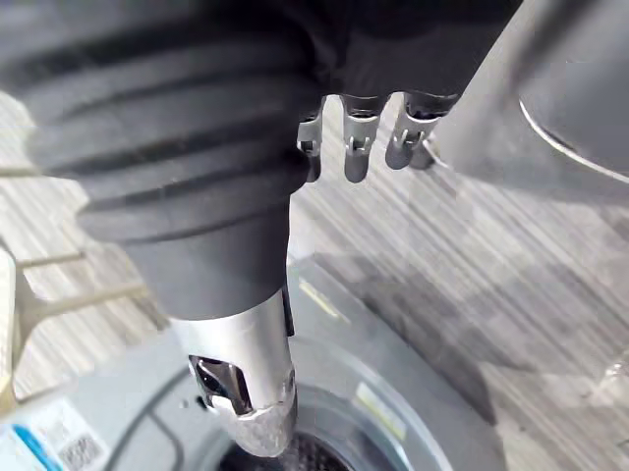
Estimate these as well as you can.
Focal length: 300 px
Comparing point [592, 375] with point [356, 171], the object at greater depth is point [592, 375].
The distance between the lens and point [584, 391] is 21.3 inches.
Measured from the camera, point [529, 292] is 21.3 inches away.
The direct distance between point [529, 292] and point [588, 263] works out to 3.9 inches.
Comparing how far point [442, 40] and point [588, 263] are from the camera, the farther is point [588, 263].
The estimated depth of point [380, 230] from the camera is 24.3 inches.
